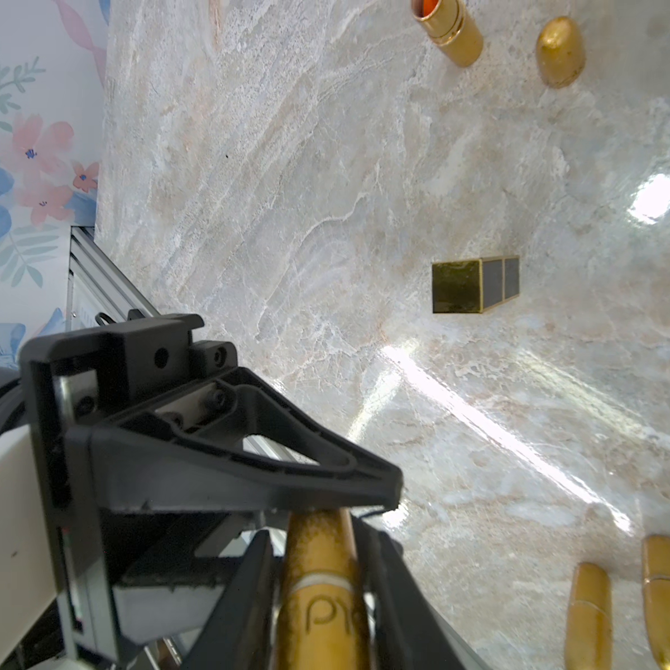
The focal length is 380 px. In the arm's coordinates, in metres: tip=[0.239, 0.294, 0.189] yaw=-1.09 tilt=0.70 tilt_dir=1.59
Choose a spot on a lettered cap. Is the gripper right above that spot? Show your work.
Lettered cap: at (325, 614)
Where the gripper would land: (329, 549)
Offset right in the image ≈ 0.012 m
Offset up in the image ≈ 0.002 m
Image right, in the arm's axes = (cos(yaw), sin(yaw)) = (cos(-1.09), sin(-1.09)) = (0.462, -0.887)
Image up, in the arm's axes = (-sin(yaw), cos(yaw)) = (0.887, 0.462)
Move = offset right × image right + offset up × image up = 0.012 × (0.462, -0.887) + 0.002 × (0.887, 0.462) = (0.007, -0.010) m
New position = tip + move = (0.239, 0.294) + (0.007, -0.010) = (0.246, 0.284) m
Distance to move = √(0.007² + (-0.010)²) = 0.012 m
Lined up (within 0.02 m)? 0.012 < 0.02, so yes
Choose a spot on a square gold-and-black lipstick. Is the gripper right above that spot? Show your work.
Square gold-and-black lipstick: at (474, 283)
Where the gripper would land: (329, 549)
Offset right in the image ≈ 0.003 m
Offset up in the image ≈ 0.059 m
Image right, in the arm's axes = (cos(yaw), sin(yaw)) = (cos(-1.09), sin(-1.09)) = (0.462, -0.887)
Image up, in the arm's axes = (-sin(yaw), cos(yaw)) = (0.887, 0.462)
Move = offset right × image right + offset up × image up = 0.003 × (0.462, -0.887) + 0.059 × (0.887, 0.462) = (0.054, 0.025) m
New position = tip + move = (0.239, 0.294) + (0.054, 0.025) = (0.293, 0.319) m
Distance to move = √(0.054² + 0.025²) = 0.060 m
Lined up (within 0.02 m)? 0.060 ≥ 0.02, so no
